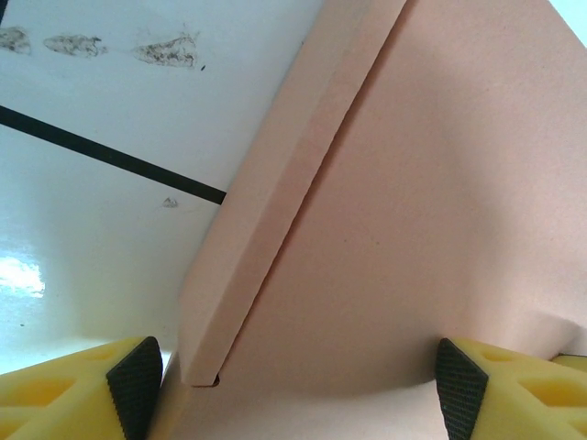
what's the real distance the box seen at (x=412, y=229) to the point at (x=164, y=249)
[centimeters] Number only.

6.7

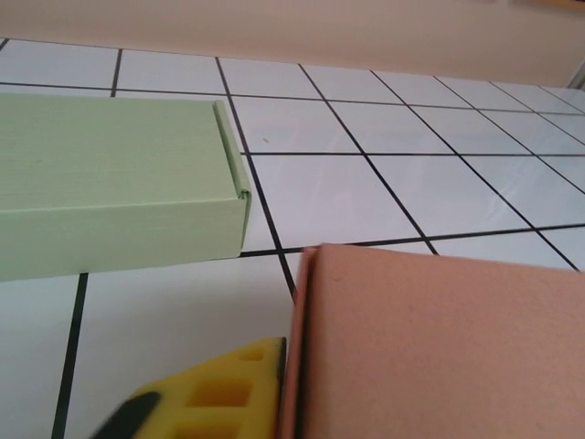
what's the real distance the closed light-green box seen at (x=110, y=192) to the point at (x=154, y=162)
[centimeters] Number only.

3.0

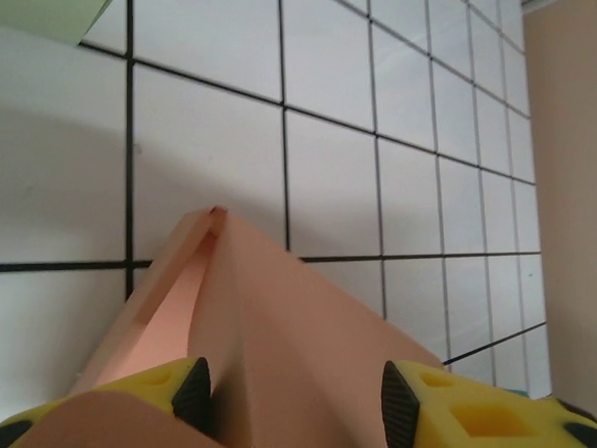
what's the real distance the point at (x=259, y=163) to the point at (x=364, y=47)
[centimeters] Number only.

15.8

